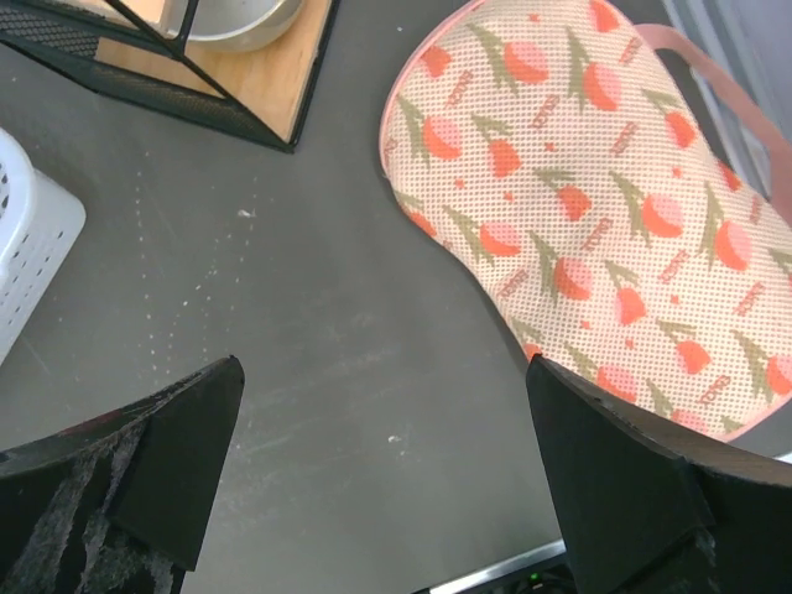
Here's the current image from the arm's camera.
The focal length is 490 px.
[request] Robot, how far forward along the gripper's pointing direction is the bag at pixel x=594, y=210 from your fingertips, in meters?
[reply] 0.144
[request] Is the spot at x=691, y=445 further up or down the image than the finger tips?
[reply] down
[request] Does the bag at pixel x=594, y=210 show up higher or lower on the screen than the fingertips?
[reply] higher
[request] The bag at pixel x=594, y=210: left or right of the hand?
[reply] right
